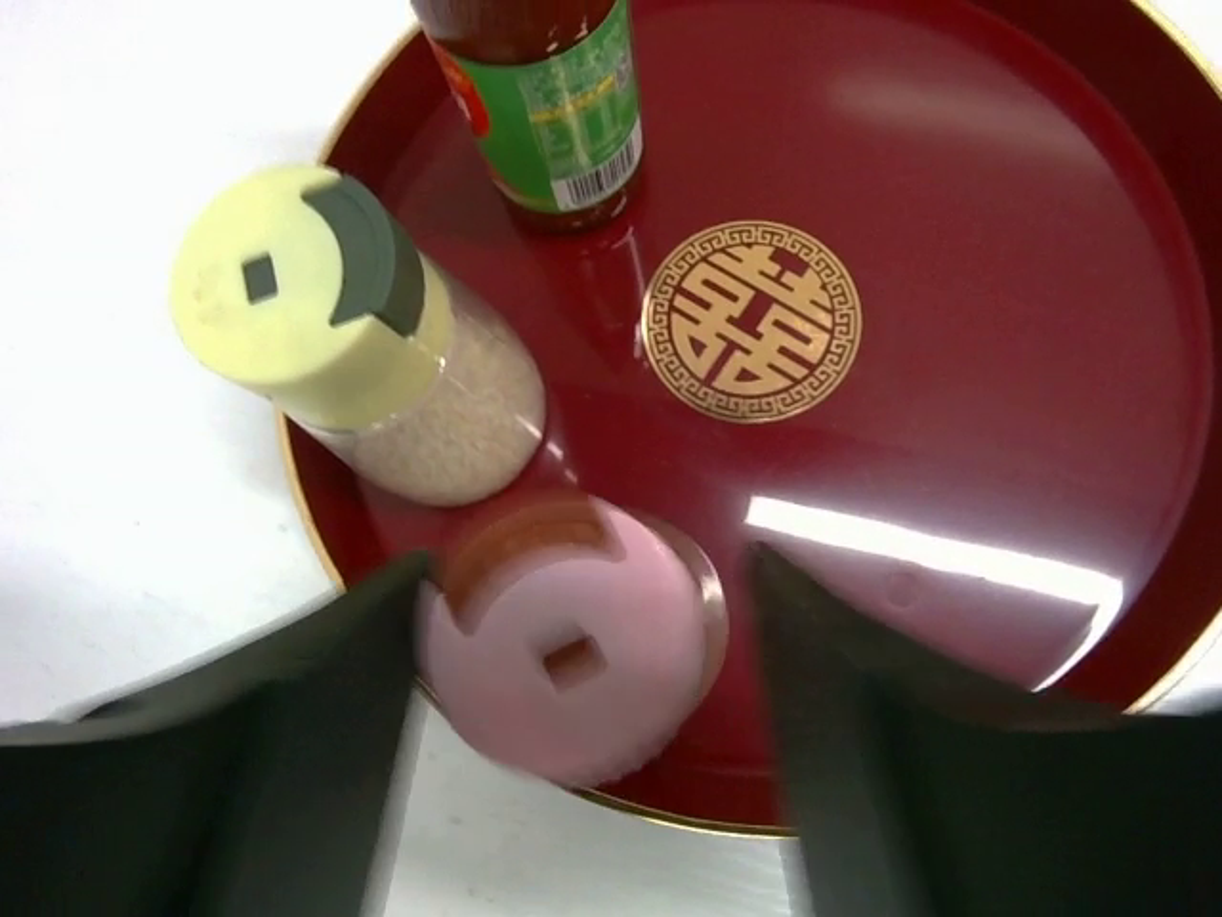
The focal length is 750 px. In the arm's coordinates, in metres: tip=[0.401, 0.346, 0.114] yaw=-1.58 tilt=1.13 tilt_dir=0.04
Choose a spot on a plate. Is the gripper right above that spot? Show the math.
Plate: pixel (888, 333)
Spot straight below the gripper: (589, 562)
Offset right in the picture ≈ 0.085 m
Offset up in the picture ≈ 0.082 m
Picture right, in the arm's axes = (cos(yaw), sin(yaw)) = (cos(-1.58), sin(-1.58)) = (-0.009, -1.000)
Picture up, in the arm's axes = (-sin(yaw), cos(yaw)) = (1.000, -0.009)
Move = offset right × picture right + offset up × picture up = 0.085 × (-0.009, -1.000) + 0.082 × (1.000, -0.009) = (0.081, -0.086) m
New position = tip + move = (0.401, 0.346) + (0.081, -0.086) = (0.482, 0.260) m
Distance to move = √(0.081² + (-0.086)²) = 0.118 m
Lined up (within 0.02 m)? 0.118 ≥ 0.02, so no
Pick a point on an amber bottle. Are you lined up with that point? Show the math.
Amber bottle: pixel (541, 77)
Spot straight below the gripper: (589, 562)
Offset right in the picture ≈ -0.011 m
Offset up in the picture ≈ 0.119 m
Picture right, in the arm's axes = (cos(yaw), sin(yaw)) = (cos(-1.58), sin(-1.58)) = (-0.009, -1.000)
Picture up, in the arm's axes = (-sin(yaw), cos(yaw)) = (1.000, -0.009)
Move = offset right × picture right + offset up × picture up = -0.011 × (-0.009, -1.000) + 0.119 × (1.000, -0.009) = (0.119, 0.010) m
New position = tip + move = (0.401, 0.346) + (0.119, 0.010) = (0.520, 0.356) m
Distance to move = √(0.119² + 0.010²) = 0.119 m
Lined up (within 0.02 m)? 0.119 ≥ 0.02, so no
